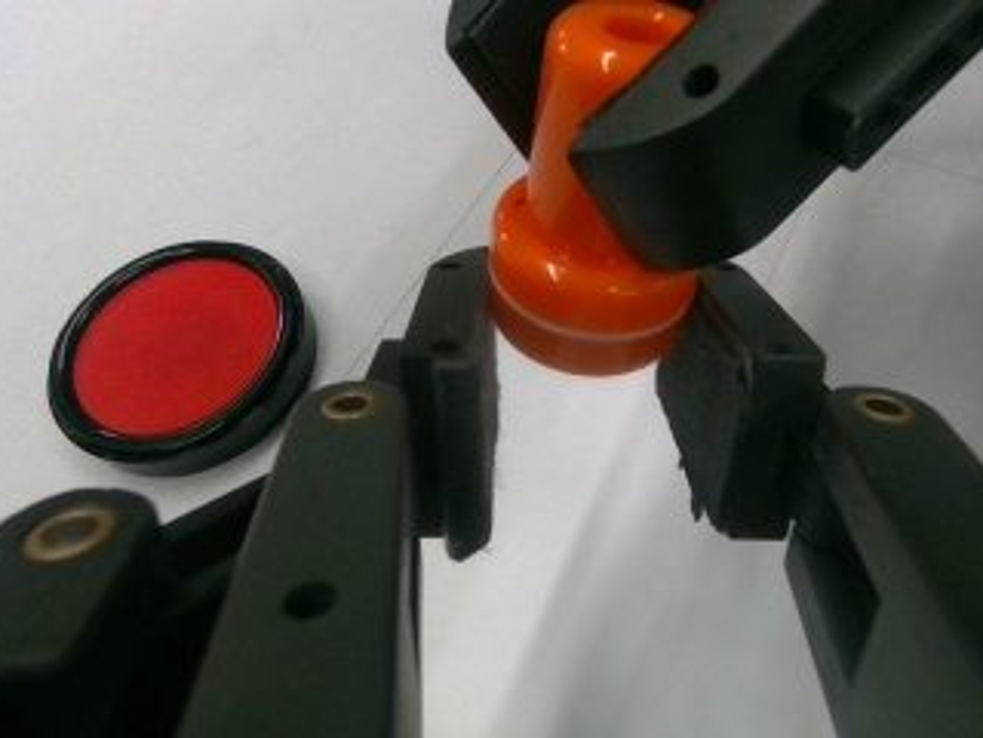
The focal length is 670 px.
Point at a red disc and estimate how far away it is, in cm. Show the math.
Location: (179, 336)
Edges: (97, 423), (251, 269)
Apparent size = √((251 − 97)² + (423 − 269)²) = 218 px
True size ≈ 5.6 cm
Distance from the camera = focal length × true size ÷ apparent size = 670 × 5.6 ÷ 218 = 17.2 cm
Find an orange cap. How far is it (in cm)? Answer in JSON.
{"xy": [591, 309], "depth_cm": 7.8}
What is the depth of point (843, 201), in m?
0.202
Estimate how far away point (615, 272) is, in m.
0.077
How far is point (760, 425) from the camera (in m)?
0.082
